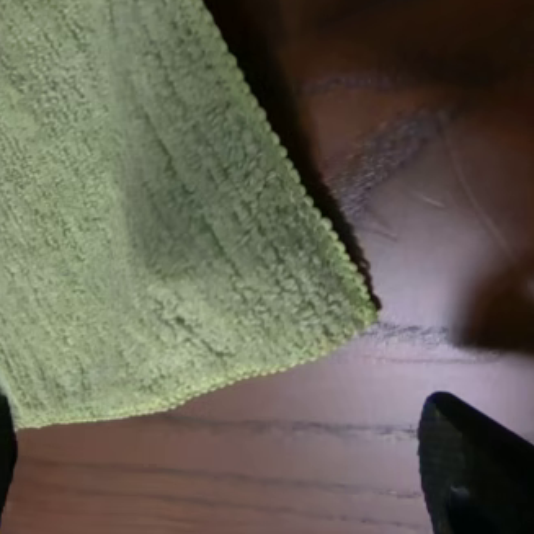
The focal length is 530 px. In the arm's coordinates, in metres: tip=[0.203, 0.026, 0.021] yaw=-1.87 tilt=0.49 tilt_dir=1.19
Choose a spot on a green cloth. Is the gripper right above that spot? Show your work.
Green cloth: pixel (12, 218)
Where the gripper would land: (264, 358)
Gap right in the image ≈ -0.088 m
Gap up in the image ≈ 0.013 m
Image right, in the arm's axes = (cos(yaw), sin(yaw)) = (cos(-1.87), sin(-1.87)) = (-0.295, -0.956)
Image up, in the arm's axes = (-sin(yaw), cos(yaw)) = (0.956, -0.295)
Move = gap right × image right + gap up × image up = -0.088 × (-0.295, -0.956) + 0.013 × (0.956, -0.295) = (0.038, 0.080) m
Goal = tip + move = (0.203, 0.026) + (0.038, 0.080) = (0.241, 0.106) m
Length of the move = √(0.038² + 0.080²) = 0.089 m
Lined up (within 0.02 m)? 0.089 ≥ 0.02, so no
